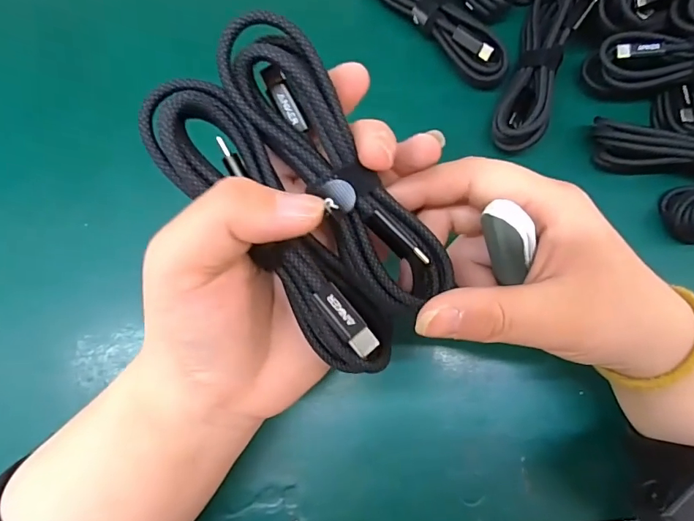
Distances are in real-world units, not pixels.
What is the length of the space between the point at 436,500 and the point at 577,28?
0.279 m

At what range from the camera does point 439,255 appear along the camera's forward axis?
163 mm

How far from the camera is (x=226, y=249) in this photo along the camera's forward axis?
0.136 metres

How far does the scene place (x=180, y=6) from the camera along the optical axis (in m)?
0.706

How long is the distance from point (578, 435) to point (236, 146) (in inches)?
8.99

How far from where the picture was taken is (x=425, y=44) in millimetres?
285

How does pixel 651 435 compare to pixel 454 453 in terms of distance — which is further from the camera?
pixel 454 453

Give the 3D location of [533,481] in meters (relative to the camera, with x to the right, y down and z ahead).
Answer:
(0.103, 0.121, 0.240)

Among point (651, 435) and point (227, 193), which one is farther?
point (651, 435)

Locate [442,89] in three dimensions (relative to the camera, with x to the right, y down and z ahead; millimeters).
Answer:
(62, -107, 283)

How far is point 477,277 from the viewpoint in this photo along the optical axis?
7.66 inches

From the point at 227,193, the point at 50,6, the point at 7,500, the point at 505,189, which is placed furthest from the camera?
the point at 50,6

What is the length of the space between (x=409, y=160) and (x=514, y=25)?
19.2 cm

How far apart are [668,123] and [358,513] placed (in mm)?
291

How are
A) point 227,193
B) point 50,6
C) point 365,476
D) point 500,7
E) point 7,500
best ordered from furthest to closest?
1. point 50,6
2. point 500,7
3. point 365,476
4. point 7,500
5. point 227,193

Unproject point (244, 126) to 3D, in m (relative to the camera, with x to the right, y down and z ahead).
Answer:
(-0.033, -0.045, 0.158)

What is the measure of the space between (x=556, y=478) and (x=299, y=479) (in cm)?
14.0

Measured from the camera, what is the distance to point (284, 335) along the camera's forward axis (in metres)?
0.173

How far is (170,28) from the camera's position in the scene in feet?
2.333

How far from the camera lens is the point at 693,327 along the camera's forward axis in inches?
6.50

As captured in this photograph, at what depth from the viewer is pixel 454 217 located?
18.3 centimetres

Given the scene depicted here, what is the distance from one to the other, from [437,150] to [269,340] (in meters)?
0.092

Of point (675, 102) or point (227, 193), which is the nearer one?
point (227, 193)
